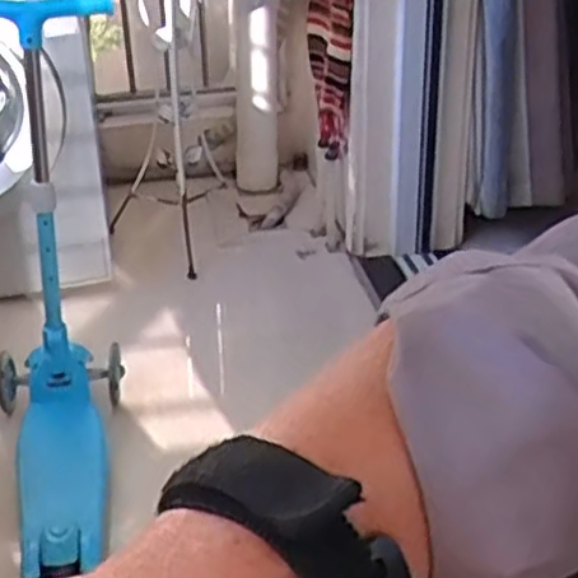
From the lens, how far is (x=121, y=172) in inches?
84.89

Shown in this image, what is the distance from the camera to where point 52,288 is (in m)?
1.346

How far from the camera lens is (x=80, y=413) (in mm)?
1398

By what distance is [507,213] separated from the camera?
1860mm

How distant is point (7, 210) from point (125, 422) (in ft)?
1.764

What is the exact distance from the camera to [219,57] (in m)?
2.384

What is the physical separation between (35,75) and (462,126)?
851mm

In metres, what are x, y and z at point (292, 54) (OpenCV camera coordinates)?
(0.010, -0.612, 2.233)

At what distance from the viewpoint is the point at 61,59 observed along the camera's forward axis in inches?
61.14

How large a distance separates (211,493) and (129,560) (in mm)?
25

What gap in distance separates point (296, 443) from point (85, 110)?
149.6cm

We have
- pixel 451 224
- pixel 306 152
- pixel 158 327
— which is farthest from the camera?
pixel 306 152

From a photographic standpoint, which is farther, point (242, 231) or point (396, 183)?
point (242, 231)

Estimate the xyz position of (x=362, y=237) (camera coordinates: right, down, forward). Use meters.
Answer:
(0.154, -0.109, 1.848)

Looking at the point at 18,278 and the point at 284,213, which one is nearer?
the point at 18,278

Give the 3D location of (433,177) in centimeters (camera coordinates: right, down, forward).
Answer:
(28.8, -22.3, 175.4)

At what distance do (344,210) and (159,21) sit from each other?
584 millimetres

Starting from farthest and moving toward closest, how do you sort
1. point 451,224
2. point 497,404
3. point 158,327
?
point 451,224, point 158,327, point 497,404

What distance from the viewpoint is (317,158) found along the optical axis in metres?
2.208

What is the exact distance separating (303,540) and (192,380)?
4.671ft

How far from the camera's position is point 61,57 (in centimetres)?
155.0

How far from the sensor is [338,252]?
1.891 meters
